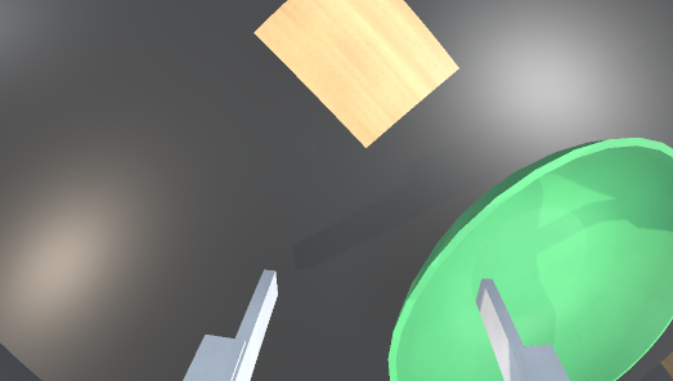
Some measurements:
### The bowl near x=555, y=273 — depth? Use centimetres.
17.2 cm

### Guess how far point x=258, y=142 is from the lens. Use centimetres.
14.6 cm

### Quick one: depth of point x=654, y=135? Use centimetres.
14.3 cm

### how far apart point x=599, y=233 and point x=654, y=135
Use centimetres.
6.6 cm

